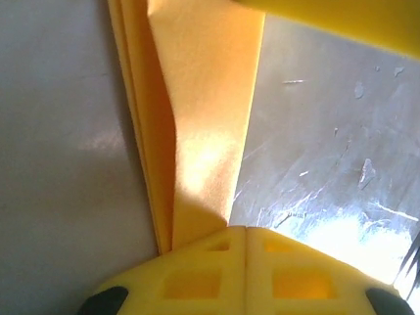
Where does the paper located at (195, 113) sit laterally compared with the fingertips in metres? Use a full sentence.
Centering the tool tip on the paper located at (195, 113) calls for a sideways translation of 0.010 m to the left.

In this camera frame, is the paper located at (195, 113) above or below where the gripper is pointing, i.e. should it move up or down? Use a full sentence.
The gripper, to aim squarely at the paper located at (195, 113), must move in the image up.

